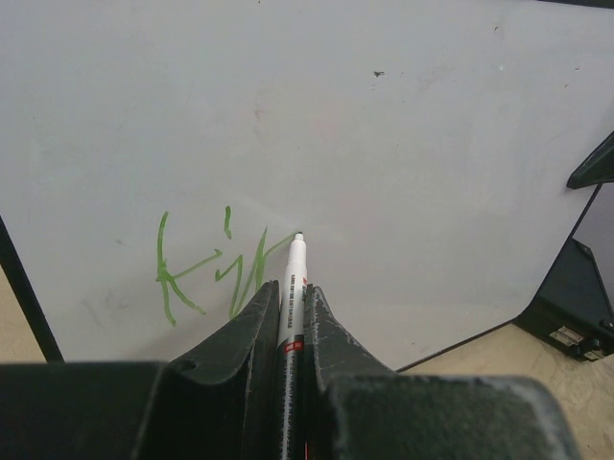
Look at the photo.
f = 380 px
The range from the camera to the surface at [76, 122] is 116 mm.
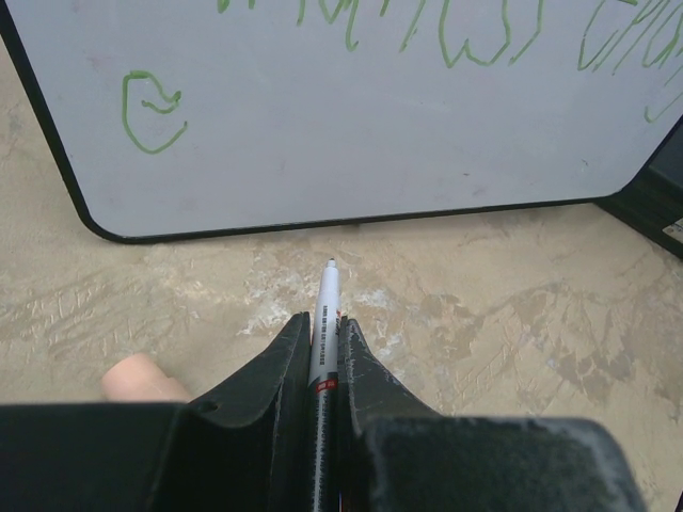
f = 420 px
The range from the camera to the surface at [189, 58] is 180 mm.
